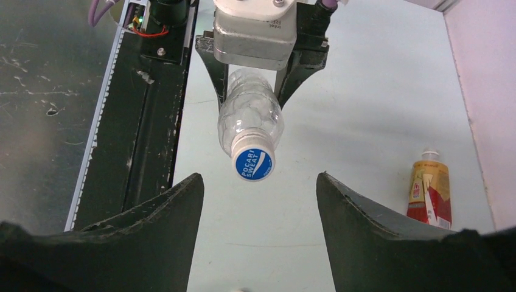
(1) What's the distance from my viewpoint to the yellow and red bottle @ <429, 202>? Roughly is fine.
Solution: Around 481 mm.
